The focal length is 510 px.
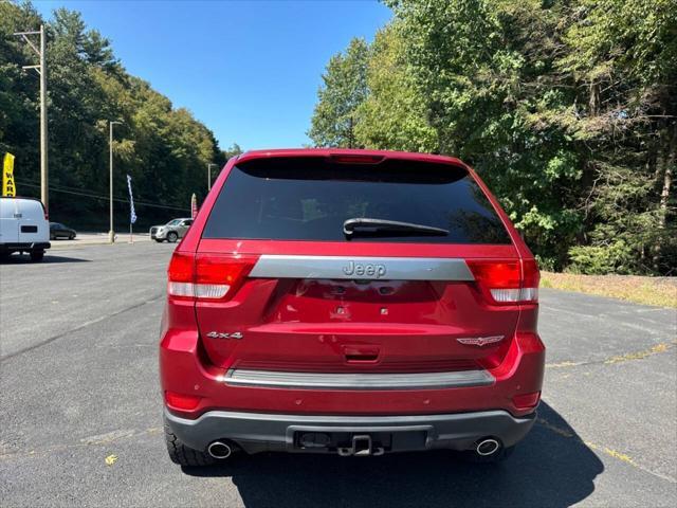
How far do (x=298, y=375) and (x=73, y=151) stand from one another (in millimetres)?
64059

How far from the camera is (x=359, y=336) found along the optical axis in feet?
7.57

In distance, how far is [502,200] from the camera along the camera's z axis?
1648 cm

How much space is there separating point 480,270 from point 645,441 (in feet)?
7.72

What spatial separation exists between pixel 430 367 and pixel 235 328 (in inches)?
36.6

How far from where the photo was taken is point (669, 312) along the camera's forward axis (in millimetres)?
8789

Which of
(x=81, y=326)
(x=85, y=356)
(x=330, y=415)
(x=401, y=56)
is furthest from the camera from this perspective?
(x=401, y=56)

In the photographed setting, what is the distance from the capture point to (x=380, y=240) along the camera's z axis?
2373 millimetres

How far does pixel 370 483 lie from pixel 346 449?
823 mm

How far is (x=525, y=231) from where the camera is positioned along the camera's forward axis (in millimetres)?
16875

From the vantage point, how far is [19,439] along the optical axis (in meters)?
3.44

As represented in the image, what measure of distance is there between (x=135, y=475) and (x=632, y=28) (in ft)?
41.3

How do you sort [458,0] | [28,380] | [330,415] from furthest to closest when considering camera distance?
[458,0], [28,380], [330,415]

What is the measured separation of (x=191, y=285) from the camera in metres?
2.33

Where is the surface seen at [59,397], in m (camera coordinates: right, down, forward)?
(-2.33, 1.20, 4.22)

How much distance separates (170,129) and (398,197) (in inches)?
3173

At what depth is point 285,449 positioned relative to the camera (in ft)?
7.57

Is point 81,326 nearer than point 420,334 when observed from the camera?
No

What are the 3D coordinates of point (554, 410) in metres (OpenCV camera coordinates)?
(1.82, 1.31, 4.24)

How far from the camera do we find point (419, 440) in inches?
92.1

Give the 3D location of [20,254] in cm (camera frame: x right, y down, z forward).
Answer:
(-1204, 2, 1912)
